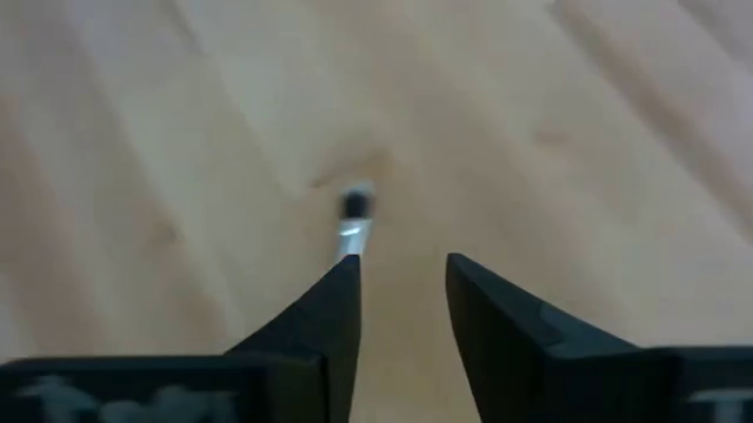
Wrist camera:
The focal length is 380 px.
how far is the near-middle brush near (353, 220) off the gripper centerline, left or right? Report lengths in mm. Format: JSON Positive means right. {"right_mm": -19}
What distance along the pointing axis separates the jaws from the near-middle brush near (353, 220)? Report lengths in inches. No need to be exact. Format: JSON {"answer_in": 2}
